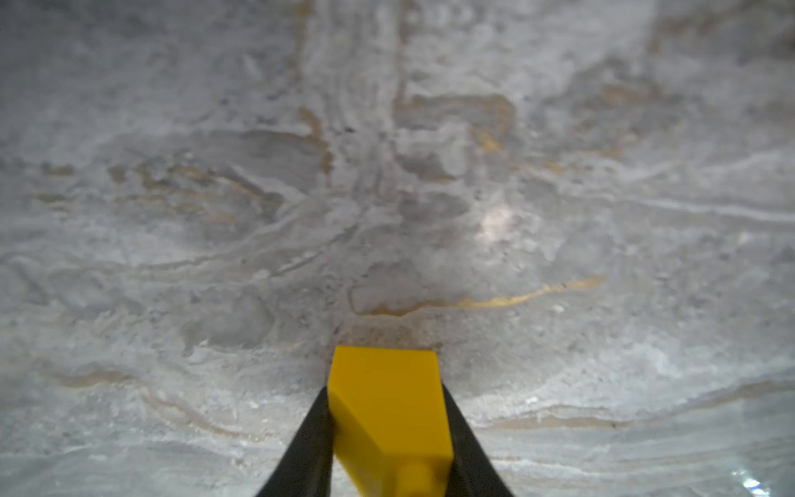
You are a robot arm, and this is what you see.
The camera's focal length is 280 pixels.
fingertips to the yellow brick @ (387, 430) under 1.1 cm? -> no
